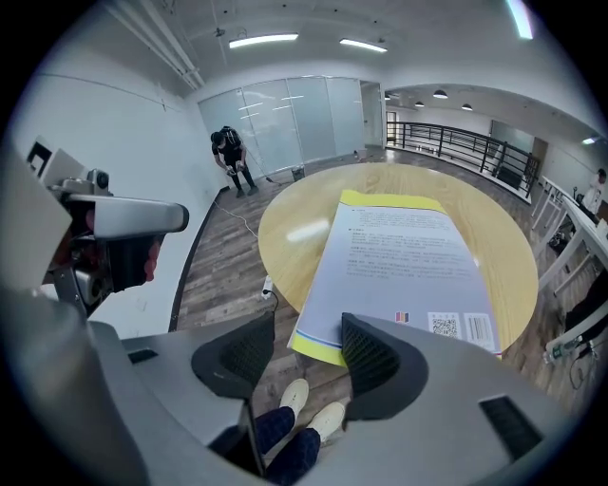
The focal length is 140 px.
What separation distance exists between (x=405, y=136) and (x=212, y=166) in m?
5.953

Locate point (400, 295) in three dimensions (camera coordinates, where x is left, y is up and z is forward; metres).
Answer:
(-0.085, -0.045, 0.114)

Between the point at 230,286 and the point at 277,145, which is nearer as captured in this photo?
the point at 230,286

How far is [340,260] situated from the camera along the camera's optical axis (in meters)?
0.156

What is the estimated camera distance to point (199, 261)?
1.433 m

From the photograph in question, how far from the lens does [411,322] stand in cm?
9.6

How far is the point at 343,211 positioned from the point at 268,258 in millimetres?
133

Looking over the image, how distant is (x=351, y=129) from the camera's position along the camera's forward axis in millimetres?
3627

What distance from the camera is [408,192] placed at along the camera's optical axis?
0.888 ft

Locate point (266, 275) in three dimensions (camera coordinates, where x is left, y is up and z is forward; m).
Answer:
(0.327, -0.238, 1.127)

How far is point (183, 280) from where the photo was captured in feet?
3.943

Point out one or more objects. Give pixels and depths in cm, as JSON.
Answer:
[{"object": "book", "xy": [403, 262], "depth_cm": 13.4}]

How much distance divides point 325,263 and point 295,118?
4.409 metres

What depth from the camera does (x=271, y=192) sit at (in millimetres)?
2565

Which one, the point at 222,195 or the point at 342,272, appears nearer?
the point at 342,272

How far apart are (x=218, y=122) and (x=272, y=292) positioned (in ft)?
13.228

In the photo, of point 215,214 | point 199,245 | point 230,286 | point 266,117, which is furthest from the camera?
point 266,117

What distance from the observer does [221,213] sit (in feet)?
7.695
